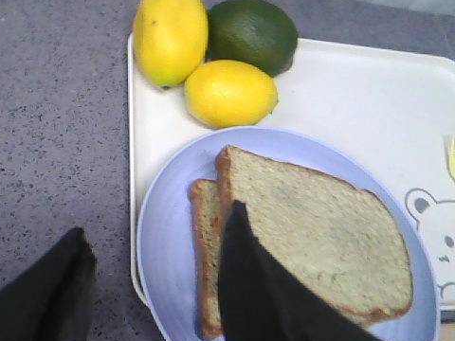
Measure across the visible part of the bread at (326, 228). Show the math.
True span ≈ 15.9 cm
Edge pixels: (226, 146), (411, 298)
Span in pixels = √((411 - 226)² + (298 - 146)²) = 239 px
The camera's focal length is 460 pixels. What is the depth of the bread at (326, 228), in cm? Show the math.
Distance from the camera = focal length × true span / span in pixels = 460 × 15.9 / 239 = 30.6 cm
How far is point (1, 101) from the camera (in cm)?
37.0
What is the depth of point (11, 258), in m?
0.321
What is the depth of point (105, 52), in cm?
41.6
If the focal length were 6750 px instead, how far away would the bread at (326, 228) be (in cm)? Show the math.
Distance from the camera = focal length × true span / span in pixels = 6750 × 15.9 / 239 = 449.1 cm
